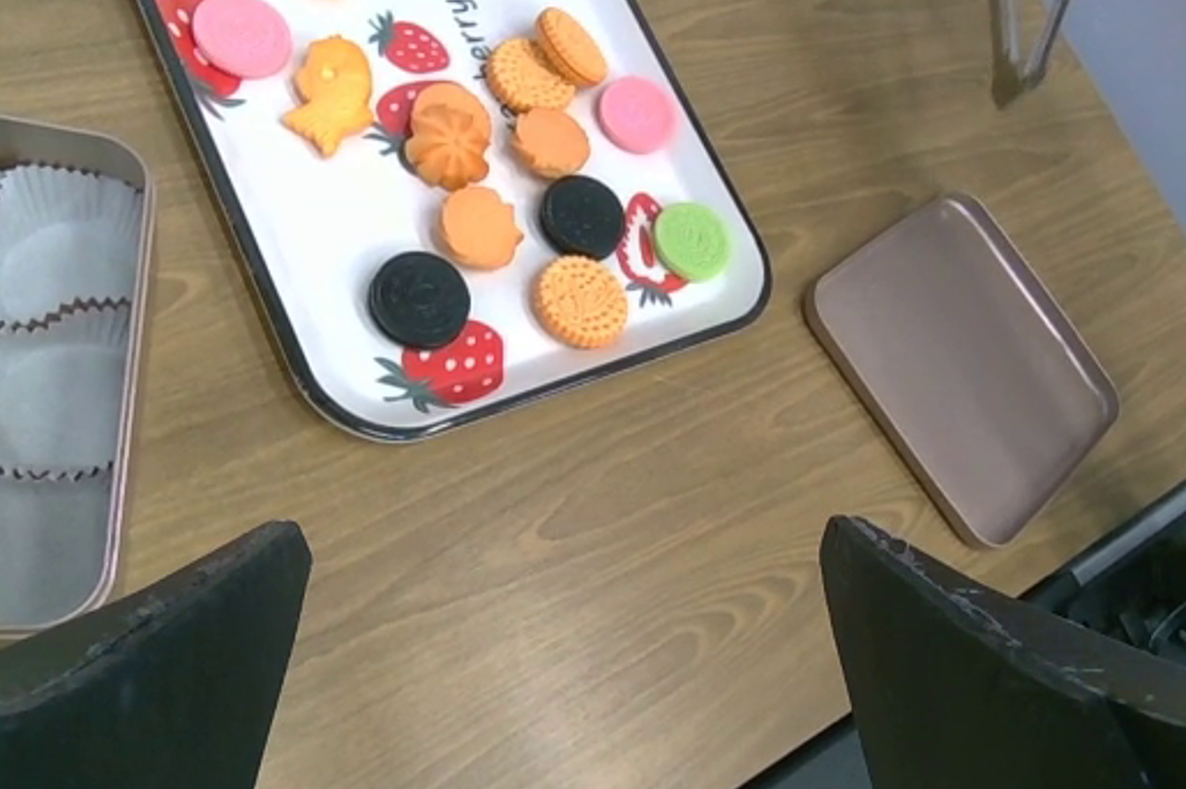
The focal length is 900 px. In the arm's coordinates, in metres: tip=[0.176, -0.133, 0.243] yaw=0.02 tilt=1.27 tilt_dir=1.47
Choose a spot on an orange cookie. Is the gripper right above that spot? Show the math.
Orange cookie: at (580, 305)
Where the gripper would land: (343, 682)
Offset right in the picture ≈ 0.097 m
Offset up in the picture ≈ 0.180 m
Picture right, in the arm's axes = (cos(yaw), sin(yaw)) = (cos(0.02), sin(0.02)) = (1.000, 0.020)
Picture up, in the arm's axes = (-sin(yaw), cos(yaw)) = (-0.020, 1.000)
Move = offset right · picture right + offset up · picture up = 0.097 · (1.000, 0.020) + 0.180 · (-0.020, 1.000) = (0.093, 0.182) m
Target = tip + move = (0.176, -0.133) + (0.093, 0.182) = (0.269, 0.049) m
Distance to move = √(0.093² + 0.182²) = 0.204 m
Lined up (within 0.02 m)? 0.204 ≥ 0.02, so no
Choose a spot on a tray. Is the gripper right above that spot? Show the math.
Tray: at (314, 224)
Where the gripper would land: (343, 682)
Offset right in the picture ≈ -0.031 m
Offset up in the picture ≈ 0.203 m
Picture right, in the arm's axes = (cos(yaw), sin(yaw)) = (cos(0.02), sin(0.02)) = (1.000, 0.020)
Picture up, in the arm's axes = (-sin(yaw), cos(yaw)) = (-0.020, 1.000)
Move = offset right · picture right + offset up · picture up = -0.031 · (1.000, 0.020) + 0.203 · (-0.020, 1.000) = (-0.035, 0.202) m
Target = tip + move = (0.176, -0.133) + (-0.035, 0.202) = (0.141, 0.069) m
Distance to move = √((-0.035)² + 0.202²) = 0.205 m
Lined up (within 0.02 m)? 0.205 ≥ 0.02, so no
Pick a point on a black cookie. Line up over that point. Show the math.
Black cookie: at (416, 294)
Where the gripper would land: (343, 682)
Offset right in the picture ≈ 0.016 m
Offset up in the picture ≈ 0.170 m
Picture right, in the arm's axes = (cos(yaw), sin(yaw)) = (cos(0.02), sin(0.02)) = (1.000, 0.020)
Picture up, in the arm's axes = (-sin(yaw), cos(yaw)) = (-0.020, 1.000)
Move = offset right · picture right + offset up · picture up = 0.016 · (1.000, 0.020) + 0.170 · (-0.020, 1.000) = (0.013, 0.170) m
Target = tip + move = (0.176, -0.133) + (0.013, 0.170) = (0.189, 0.037) m
Distance to move = √(0.013² + 0.170²) = 0.170 m
Lined up before moving (within 0.02 m)? 0.170 ≥ 0.02, so no
